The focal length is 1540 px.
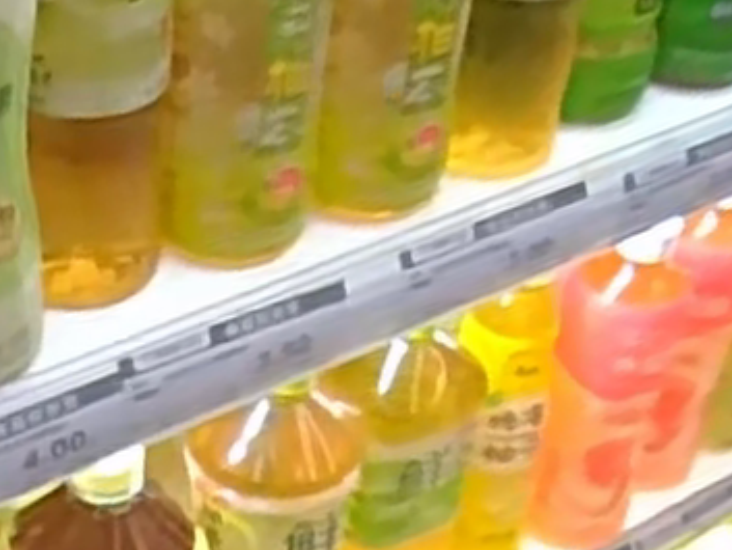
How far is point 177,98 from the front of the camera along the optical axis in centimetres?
54.2

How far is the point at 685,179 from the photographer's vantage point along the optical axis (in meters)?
0.70

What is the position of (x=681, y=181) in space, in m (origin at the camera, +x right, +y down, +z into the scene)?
(0.138, -0.041, 0.703)

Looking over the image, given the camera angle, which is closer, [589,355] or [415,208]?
[415,208]

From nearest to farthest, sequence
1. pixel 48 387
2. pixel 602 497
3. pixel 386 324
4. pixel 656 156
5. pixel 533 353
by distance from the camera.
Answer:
pixel 48 387
pixel 386 324
pixel 656 156
pixel 533 353
pixel 602 497

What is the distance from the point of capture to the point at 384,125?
592 millimetres

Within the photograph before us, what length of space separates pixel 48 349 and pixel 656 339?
39.0cm

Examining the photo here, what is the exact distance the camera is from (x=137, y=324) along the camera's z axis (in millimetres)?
550

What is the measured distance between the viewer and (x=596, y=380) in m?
0.83

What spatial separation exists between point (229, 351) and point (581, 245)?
0.589ft

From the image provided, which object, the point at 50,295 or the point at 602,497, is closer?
the point at 50,295

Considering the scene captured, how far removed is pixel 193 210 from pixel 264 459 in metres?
0.17

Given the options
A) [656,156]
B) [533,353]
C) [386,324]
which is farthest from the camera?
[533,353]

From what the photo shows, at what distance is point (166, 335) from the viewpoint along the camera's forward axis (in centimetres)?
55.1

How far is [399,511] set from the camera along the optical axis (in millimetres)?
757

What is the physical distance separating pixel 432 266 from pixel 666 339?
0.833 feet

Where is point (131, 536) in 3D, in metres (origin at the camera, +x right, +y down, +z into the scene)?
(-0.104, 0.117, 0.677)

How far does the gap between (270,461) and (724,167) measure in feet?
0.80

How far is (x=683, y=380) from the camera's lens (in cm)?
90.0

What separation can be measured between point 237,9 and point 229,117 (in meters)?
0.04

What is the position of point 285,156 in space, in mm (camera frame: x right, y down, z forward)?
(-30, -43, 563)

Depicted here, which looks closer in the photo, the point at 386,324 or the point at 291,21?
the point at 291,21

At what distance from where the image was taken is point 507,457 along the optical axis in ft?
2.70
